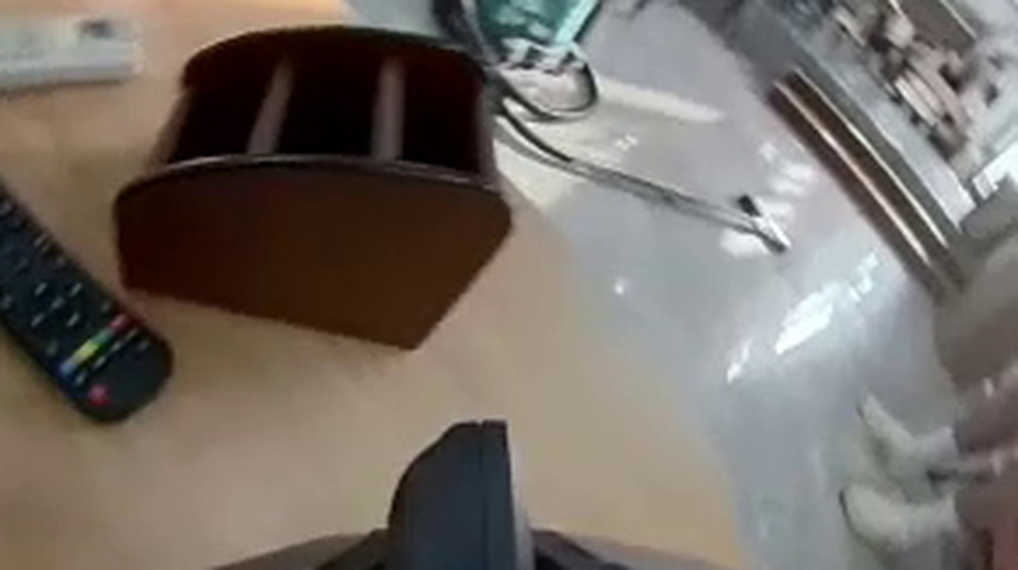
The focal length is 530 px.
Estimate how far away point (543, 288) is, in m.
0.357
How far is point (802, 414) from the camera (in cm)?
122.9
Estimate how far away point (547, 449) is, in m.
0.286
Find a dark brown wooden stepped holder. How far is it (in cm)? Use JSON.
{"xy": [320, 183], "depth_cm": 18.2}
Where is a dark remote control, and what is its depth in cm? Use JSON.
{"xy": [92, 351], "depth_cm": 19.6}
